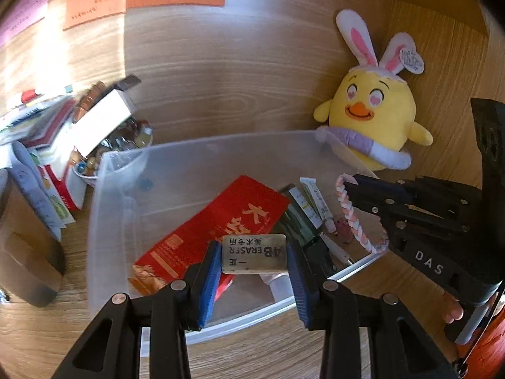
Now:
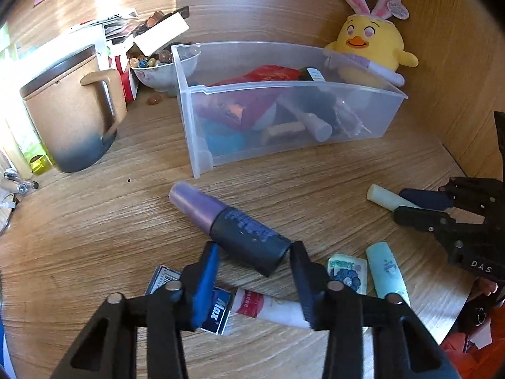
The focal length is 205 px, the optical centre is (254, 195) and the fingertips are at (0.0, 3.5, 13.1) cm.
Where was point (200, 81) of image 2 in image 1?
[145, 200]
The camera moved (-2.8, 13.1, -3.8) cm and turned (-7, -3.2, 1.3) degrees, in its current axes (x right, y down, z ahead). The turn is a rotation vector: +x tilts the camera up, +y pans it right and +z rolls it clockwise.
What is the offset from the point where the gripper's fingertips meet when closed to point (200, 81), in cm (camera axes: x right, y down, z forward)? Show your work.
Same point in image 1: (145, 200)
Lens distortion: too large to triangulate
Depth by eye ≈ 24.3 cm
Right of the camera ≈ -7.5 cm
Down from the camera ≈ -15.7 cm
Offset = (right, down, depth) - fingertips = (-7.5, -15.7, 24.3) - (0.0, 3.5, 13.1) = (-7.5, -19.2, 11.2) cm
Between the fingers? no
